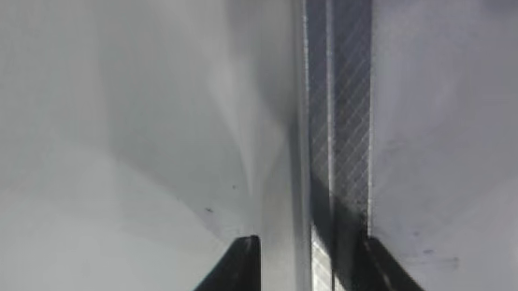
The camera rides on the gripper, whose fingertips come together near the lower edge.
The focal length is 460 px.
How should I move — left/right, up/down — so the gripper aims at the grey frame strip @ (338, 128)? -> 7 millimetres right, 39 millimetres up
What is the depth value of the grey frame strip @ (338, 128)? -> approximately 117 millimetres
